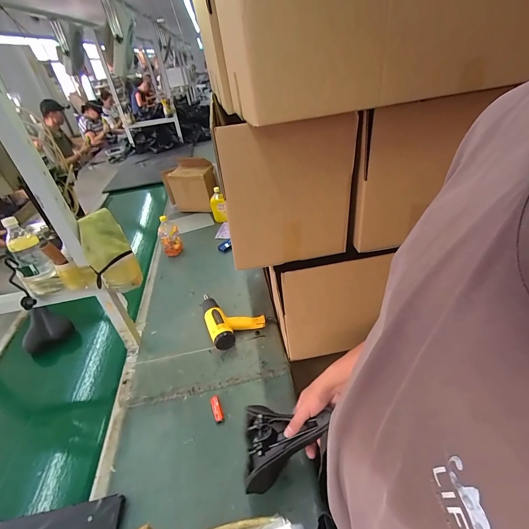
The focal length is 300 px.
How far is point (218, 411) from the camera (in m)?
0.818
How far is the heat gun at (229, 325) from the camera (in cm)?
107.9
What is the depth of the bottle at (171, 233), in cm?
146.9
